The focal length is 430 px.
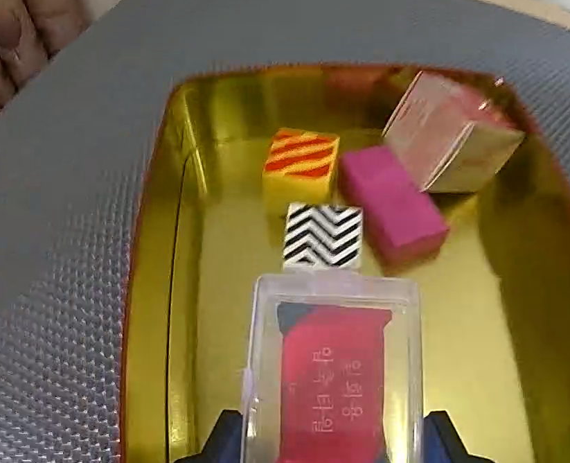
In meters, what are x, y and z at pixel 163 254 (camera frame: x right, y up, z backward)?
(-0.049, -0.008, -0.169)

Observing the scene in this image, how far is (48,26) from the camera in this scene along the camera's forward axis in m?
0.592

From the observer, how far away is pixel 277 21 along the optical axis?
1.116 feet

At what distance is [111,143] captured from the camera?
10.47 inches

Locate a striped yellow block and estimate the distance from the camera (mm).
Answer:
(303, 163), 183 mm

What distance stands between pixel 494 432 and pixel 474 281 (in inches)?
2.74

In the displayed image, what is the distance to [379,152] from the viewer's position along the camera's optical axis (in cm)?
20.8

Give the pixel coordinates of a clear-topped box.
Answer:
[451, 143]

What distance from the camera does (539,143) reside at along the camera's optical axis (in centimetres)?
17.2

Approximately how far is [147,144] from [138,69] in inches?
4.01

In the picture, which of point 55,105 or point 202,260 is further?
point 55,105

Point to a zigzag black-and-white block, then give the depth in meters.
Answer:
(325, 236), 0.158 meters

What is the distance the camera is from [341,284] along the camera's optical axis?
122 mm

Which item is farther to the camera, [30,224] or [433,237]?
[30,224]

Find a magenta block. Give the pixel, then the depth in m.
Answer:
(396, 208), 0.190 m

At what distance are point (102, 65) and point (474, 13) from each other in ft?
1.118

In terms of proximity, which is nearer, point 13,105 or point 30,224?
point 30,224

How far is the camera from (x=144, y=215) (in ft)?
0.501

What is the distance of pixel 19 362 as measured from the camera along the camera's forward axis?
0.184m

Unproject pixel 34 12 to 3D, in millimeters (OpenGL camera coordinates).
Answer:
(-427, 385, -561)

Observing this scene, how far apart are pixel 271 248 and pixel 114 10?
1.255 ft
